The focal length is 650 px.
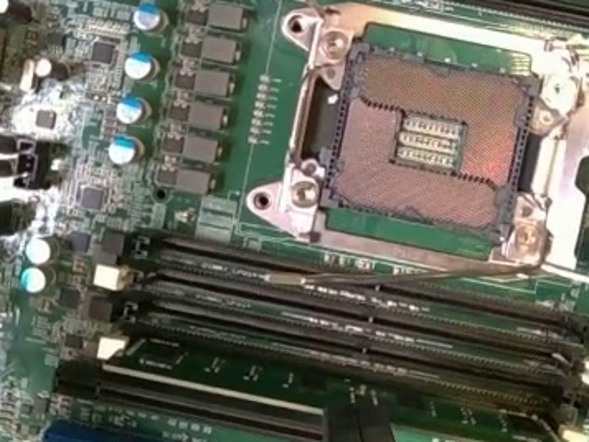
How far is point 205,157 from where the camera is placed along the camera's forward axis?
0.199 m

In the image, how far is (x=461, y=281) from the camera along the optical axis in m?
0.205

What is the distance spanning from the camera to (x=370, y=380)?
0.209m

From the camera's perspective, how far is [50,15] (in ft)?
0.670

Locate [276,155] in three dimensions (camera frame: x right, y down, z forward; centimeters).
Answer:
(-0.6, -2.1, 20.5)

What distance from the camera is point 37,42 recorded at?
20.5 cm

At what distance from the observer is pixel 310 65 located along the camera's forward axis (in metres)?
0.196

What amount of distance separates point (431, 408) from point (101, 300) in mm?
103

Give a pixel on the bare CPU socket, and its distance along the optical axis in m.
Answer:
[433,136], 0.201 m

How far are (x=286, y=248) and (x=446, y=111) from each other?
6.6 centimetres

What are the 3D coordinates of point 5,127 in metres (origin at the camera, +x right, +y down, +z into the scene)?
(-0.093, -0.030, 0.209)

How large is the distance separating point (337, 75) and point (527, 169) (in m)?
0.066

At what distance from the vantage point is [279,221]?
20.6cm

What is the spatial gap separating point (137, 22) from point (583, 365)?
6.63 inches

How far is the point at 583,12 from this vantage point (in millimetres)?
191
